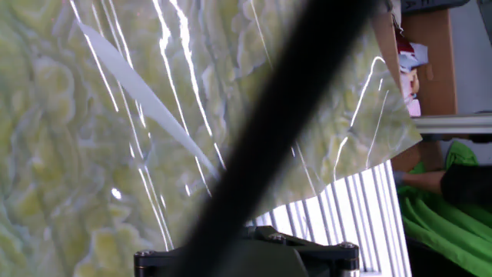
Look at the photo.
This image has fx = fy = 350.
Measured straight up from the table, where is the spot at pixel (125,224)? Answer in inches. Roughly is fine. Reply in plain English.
Its height is 0 inches.

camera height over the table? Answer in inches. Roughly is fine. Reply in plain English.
The camera is at 18 inches.

